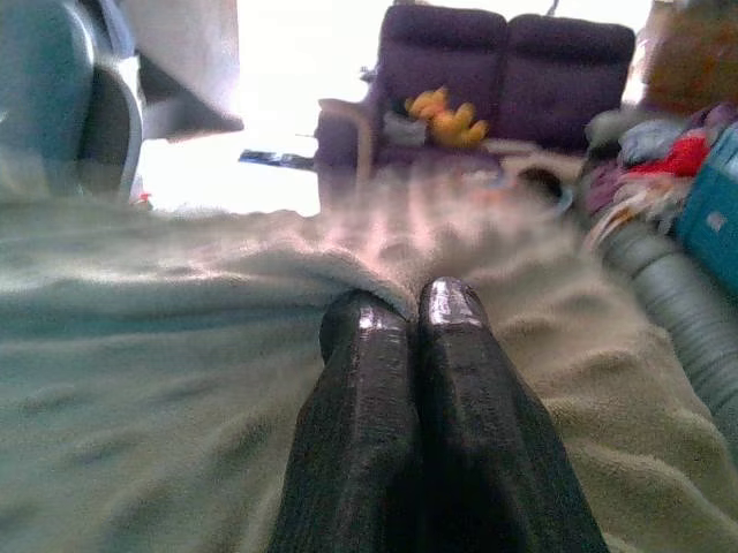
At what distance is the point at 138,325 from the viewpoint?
0.119m

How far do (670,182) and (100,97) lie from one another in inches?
46.27

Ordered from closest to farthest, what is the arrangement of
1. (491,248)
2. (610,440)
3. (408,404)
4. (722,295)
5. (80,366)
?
(408,404) → (610,440) → (80,366) → (491,248) → (722,295)

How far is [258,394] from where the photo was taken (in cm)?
10.3

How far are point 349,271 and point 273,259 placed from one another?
0.024 metres

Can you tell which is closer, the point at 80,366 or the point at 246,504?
the point at 246,504

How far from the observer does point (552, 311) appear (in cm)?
12.3

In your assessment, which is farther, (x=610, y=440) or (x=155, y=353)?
(x=155, y=353)

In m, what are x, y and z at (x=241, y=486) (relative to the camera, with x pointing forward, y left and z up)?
(0.085, 0.023, -0.039)

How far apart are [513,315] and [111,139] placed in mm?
695

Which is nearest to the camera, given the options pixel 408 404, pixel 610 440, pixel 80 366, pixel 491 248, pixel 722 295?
pixel 408 404

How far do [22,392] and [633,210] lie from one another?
1225 millimetres

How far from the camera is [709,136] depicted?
1.141 metres

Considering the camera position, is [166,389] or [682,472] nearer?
[682,472]

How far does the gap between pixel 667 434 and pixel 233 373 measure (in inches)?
3.52

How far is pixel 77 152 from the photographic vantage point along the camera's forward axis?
670 mm

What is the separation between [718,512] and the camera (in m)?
0.077

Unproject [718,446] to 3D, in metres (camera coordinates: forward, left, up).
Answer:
(0.085, -0.063, -0.031)

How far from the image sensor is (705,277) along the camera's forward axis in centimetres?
87.0

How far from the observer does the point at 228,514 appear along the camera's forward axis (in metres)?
0.080

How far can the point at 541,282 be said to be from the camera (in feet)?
0.443

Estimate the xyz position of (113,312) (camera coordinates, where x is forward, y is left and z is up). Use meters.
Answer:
(0.121, 0.066, -0.010)
